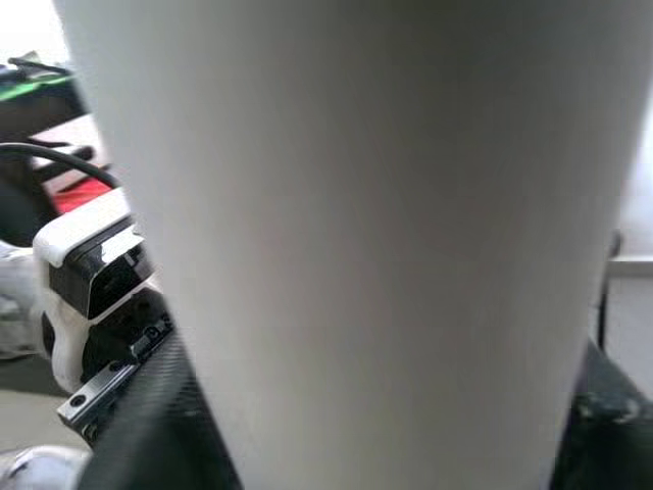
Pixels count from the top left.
How far away does the point at (429, 432) sit from the point where this was shot?
Options: 10.2 in | 2.2 in | 4.8 in | 1.0 in
2.2 in

Depth estimate for the leg at (356, 246), please.
Options: 1.8 in | 1.0 in
1.8 in

Which is closer to where the photo was taken from, the point at (466, 113) or the point at (141, 323)?
Options: the point at (141, 323) | the point at (466, 113)
the point at (466, 113)

